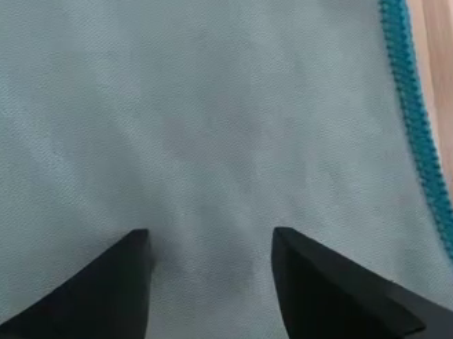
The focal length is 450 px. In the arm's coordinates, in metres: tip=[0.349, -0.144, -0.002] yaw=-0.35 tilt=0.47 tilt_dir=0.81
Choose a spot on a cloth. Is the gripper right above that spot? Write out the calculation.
Cloth: pixel (203, 250)
Going straight down, the gripper lands at: (204, 248)
Error right in the picture ≈ -0.001 m
Error up in the picture ≈ -0.001 m
Picture right, in the arm's axes = (cos(yaw), sin(yaw)) = (cos(-0.35), sin(-0.35)) = (0.939, -0.343)
Picture up, in the arm's axes = (-sin(yaw), cos(yaw)) = (0.343, 0.939)
Move = error right × picture right + error up × picture up = -0.001 × (0.939, -0.343) + (-0.001) × (0.343, 0.939) = (-0.001, -0.001) m
New position = tip + move = (0.349, -0.144) + (-0.001, -0.001) = (0.348, -0.145) m
Distance to move = √((-0.001)² + (-0.001)²) = 0.001 m
Lined up (within 0.02 m)? 0.001 < 0.02, so yes
